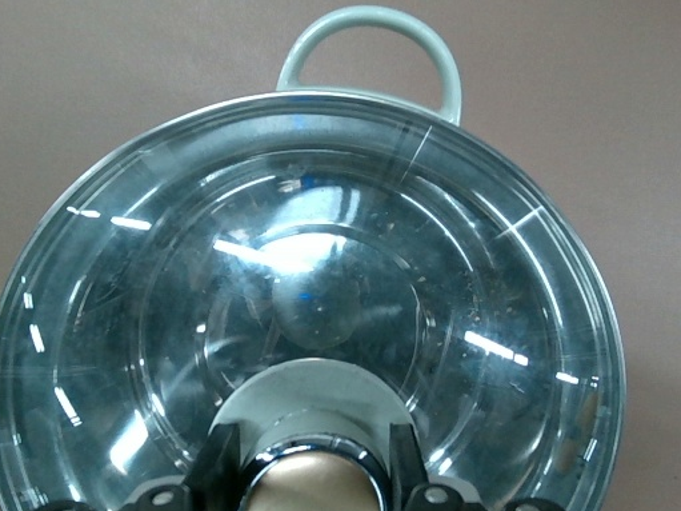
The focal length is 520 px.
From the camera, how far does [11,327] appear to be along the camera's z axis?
0.636ft

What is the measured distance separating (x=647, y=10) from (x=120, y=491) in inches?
15.59

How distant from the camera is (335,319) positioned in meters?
0.252

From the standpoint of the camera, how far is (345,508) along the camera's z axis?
14.2 centimetres

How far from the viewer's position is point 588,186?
33.1 centimetres

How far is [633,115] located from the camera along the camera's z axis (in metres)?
0.327

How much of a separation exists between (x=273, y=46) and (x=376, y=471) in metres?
0.253

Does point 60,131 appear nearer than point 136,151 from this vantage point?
No

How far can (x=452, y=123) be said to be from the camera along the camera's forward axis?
196mm

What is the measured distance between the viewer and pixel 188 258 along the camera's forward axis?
0.226 meters

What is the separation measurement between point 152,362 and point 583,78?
30.0cm

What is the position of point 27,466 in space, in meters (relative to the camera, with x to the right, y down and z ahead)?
(-0.123, 0.083, 0.202)

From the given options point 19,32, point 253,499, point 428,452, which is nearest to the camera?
point 253,499

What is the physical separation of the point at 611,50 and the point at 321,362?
0.934 feet

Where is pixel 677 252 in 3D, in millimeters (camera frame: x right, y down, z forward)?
(226, -2, 341)

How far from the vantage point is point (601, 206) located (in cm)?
33.4

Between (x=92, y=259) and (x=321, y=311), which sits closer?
(x=92, y=259)

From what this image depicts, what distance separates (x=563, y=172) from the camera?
32.9cm

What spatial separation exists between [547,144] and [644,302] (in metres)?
0.127

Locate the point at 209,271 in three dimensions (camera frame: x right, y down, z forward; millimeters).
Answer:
(-59, 7, 233)

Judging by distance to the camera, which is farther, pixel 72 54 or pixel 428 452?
pixel 72 54

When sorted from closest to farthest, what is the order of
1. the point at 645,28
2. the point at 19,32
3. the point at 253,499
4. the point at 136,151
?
the point at 253,499
the point at 136,151
the point at 19,32
the point at 645,28

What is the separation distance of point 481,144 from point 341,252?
0.085 meters
